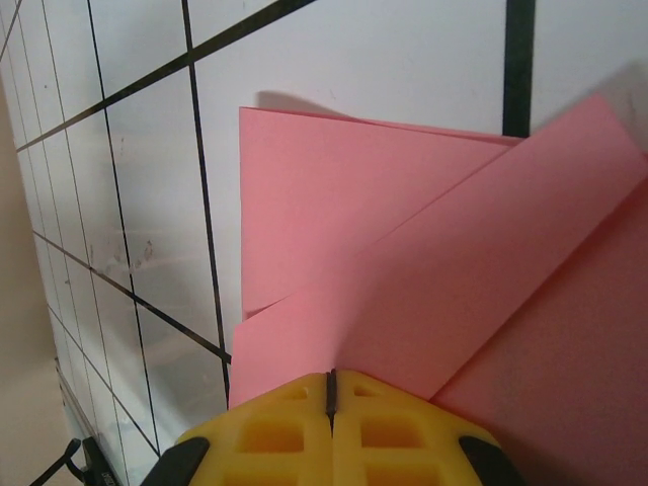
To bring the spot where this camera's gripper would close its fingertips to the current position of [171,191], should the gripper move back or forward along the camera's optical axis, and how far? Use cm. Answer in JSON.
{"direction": "forward", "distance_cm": 6.0}

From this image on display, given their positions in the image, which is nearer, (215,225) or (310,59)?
(310,59)

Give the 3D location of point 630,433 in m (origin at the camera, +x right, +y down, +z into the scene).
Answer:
(0.041, 0.025, 0.053)

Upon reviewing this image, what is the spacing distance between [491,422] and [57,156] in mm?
354

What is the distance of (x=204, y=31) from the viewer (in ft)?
0.377

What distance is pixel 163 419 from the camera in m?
0.218

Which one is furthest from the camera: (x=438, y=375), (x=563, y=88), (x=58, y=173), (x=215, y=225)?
(x=58, y=173)

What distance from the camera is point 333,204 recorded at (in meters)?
0.084

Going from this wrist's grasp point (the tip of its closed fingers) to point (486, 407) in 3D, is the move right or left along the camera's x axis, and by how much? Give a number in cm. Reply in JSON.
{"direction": "right", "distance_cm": 2.6}

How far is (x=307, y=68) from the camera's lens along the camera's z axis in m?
0.086

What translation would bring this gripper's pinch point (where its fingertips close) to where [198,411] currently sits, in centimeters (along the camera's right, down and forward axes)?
(-5.7, 3.7, 8.1)

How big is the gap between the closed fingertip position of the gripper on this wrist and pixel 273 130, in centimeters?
6.3

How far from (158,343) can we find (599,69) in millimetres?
202

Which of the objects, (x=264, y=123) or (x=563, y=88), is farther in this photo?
(x=264, y=123)

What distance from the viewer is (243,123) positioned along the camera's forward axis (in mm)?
101

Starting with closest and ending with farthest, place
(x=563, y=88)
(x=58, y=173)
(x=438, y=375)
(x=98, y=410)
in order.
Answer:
1. (x=563, y=88)
2. (x=438, y=375)
3. (x=58, y=173)
4. (x=98, y=410)

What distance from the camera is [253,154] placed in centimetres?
10.0

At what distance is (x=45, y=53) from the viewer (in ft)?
0.903

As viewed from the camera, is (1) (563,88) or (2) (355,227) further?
(2) (355,227)

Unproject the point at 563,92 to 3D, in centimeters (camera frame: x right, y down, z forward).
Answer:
(3.1, -2.0, 5.2)

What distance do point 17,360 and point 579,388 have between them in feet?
2.295

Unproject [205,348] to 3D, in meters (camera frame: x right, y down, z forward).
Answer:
(-0.046, 0.040, 0.156)

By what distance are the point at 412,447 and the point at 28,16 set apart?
15.13 inches

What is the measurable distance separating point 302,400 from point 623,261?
56mm

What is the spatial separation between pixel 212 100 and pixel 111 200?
130mm

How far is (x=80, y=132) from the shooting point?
0.789 feet

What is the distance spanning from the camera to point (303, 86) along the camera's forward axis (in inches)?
3.47
